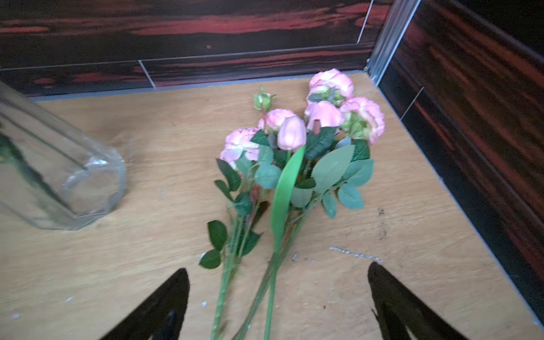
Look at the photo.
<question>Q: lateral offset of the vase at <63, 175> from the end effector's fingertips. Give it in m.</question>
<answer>Left: 0.230 meters.</answer>
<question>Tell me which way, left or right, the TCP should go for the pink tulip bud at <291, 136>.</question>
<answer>Right.</answer>
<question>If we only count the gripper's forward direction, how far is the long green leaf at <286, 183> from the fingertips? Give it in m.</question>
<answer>About 0.111 meters.</answer>
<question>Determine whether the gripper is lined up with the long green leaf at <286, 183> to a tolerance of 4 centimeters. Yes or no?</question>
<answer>Yes.</answer>
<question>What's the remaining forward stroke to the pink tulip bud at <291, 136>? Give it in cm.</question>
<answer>About 15.6 centimeters.</answer>
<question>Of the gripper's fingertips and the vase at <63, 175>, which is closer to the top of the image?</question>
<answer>The vase at <63, 175>.</answer>
